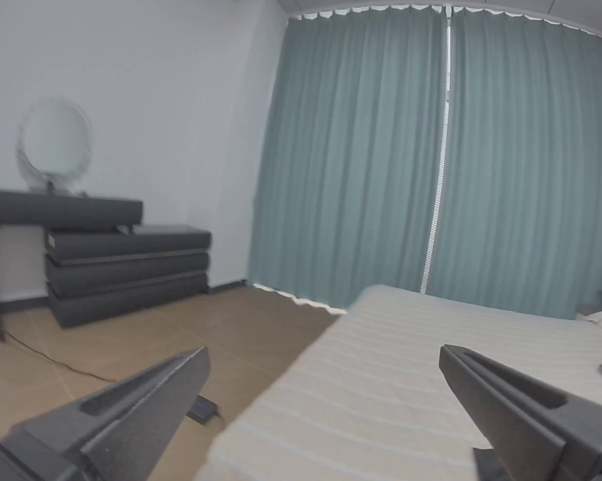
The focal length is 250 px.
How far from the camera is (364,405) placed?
1.651 feet

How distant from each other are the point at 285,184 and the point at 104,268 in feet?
5.28

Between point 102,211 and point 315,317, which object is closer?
point 102,211

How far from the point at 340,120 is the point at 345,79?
16.07 inches

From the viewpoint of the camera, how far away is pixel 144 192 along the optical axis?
1777 millimetres

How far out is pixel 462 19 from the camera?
144.2 centimetres

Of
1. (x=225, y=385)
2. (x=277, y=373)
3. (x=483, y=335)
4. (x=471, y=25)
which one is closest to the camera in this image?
(x=483, y=335)

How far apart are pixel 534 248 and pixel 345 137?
5.801ft

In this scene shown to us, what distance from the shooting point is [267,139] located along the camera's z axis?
239.9cm

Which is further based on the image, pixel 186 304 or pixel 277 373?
pixel 186 304

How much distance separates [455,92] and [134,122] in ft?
8.05

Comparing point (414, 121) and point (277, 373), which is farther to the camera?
point (414, 121)

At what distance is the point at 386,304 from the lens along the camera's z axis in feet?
4.15

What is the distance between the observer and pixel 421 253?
178.6cm

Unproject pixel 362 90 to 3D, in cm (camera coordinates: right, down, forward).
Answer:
(51.7, -130.2, 192.9)

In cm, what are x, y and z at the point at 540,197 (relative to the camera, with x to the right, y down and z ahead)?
(174.5, -30.1, 134.6)

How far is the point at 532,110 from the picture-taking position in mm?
1300

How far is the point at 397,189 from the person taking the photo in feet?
6.10

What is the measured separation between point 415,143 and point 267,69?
161.2 cm

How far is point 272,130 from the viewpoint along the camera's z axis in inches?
93.32

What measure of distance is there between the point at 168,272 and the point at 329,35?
2604 millimetres

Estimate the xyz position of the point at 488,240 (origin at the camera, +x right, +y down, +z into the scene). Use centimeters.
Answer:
(137.5, 0.8, 155.4)

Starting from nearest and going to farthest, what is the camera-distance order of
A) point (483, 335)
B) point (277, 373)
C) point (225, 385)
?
point (483, 335) < point (225, 385) < point (277, 373)
